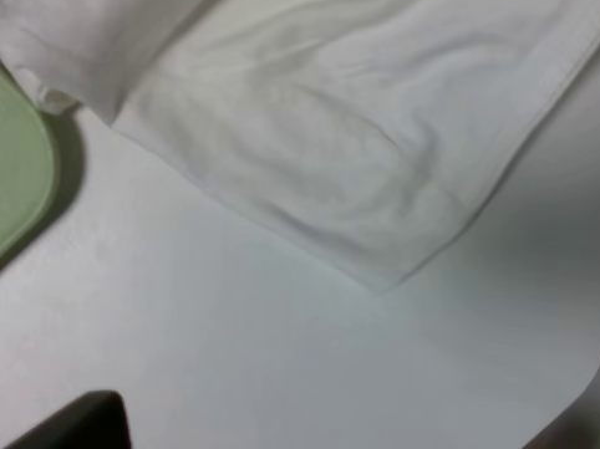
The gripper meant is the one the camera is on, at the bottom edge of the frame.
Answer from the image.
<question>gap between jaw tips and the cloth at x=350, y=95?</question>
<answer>~212 mm</answer>
